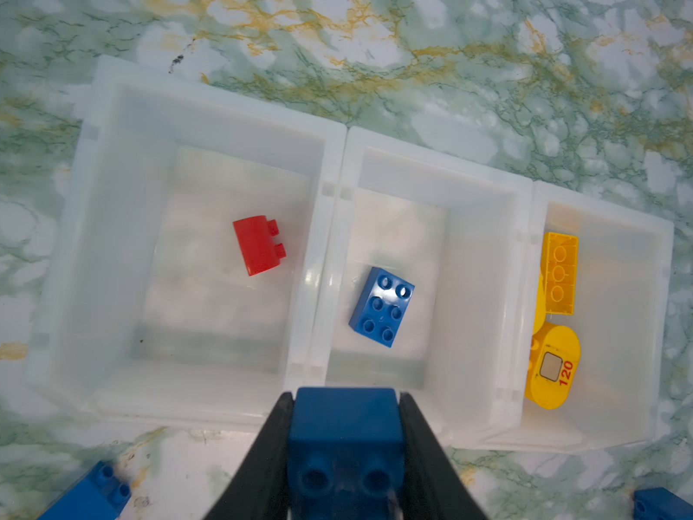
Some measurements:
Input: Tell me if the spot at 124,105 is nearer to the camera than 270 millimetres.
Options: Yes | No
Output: Yes
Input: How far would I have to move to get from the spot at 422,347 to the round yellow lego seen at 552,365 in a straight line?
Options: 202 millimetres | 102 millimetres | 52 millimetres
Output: 102 millimetres
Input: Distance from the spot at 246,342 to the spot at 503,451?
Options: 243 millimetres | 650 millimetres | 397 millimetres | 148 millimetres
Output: 243 millimetres
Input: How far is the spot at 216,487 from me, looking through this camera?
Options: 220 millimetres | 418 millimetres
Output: 220 millimetres
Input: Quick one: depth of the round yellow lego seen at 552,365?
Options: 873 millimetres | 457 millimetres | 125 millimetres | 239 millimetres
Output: 239 millimetres
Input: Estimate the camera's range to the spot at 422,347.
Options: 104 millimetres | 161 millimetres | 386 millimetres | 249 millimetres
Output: 249 millimetres
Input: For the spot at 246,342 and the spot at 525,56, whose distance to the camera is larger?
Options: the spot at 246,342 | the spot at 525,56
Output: the spot at 525,56
